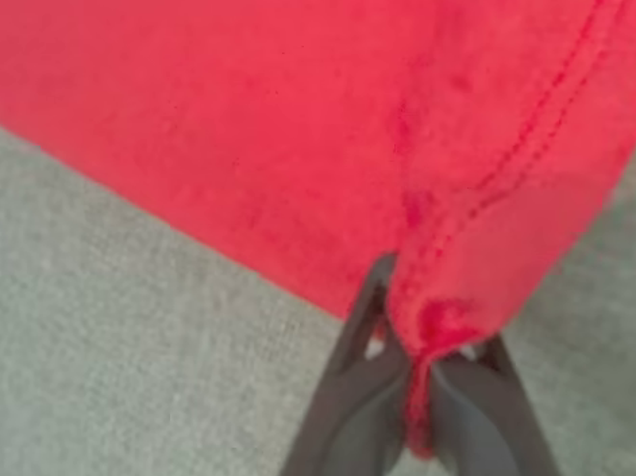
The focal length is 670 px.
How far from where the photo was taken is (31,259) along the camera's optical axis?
198 millimetres

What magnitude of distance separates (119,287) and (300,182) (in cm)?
6.0

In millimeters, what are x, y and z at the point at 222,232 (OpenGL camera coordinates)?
(-23, 1, -171)

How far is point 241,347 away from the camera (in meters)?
0.17

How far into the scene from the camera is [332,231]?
15.5 centimetres

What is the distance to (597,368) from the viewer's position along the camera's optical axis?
0.14 m

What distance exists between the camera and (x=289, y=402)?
0.16 metres

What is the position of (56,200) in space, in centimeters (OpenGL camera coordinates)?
(-7.1, 1.0, -19.5)

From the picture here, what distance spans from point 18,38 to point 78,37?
0.02m

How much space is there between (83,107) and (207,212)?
47 millimetres

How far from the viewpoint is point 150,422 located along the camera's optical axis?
18.1 centimetres

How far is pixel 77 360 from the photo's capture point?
7.51 inches

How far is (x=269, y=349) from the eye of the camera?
0.17 m

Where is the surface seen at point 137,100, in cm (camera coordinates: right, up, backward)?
(-4.6, 3.6, -18.1)

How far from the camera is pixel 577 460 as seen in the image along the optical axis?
0.451ft

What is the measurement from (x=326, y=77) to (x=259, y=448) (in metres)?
0.09

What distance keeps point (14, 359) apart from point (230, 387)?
0.07 metres
